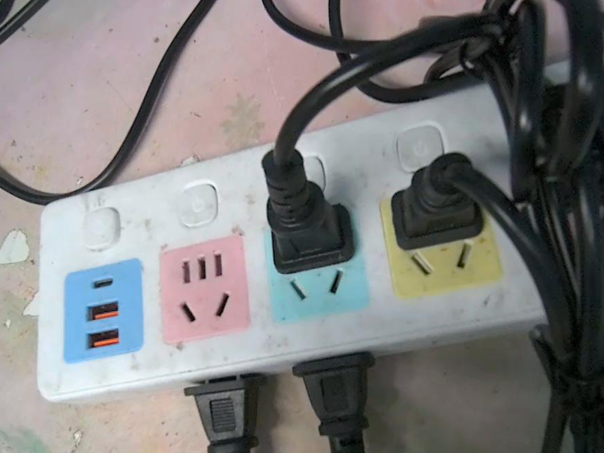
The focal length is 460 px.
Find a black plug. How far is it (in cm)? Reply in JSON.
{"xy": [310, 226], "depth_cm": 13.9}
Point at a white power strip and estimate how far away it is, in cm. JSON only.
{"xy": [169, 304], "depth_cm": 17.0}
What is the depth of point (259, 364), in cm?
16.0
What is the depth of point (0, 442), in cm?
21.0
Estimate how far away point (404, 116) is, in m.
0.165
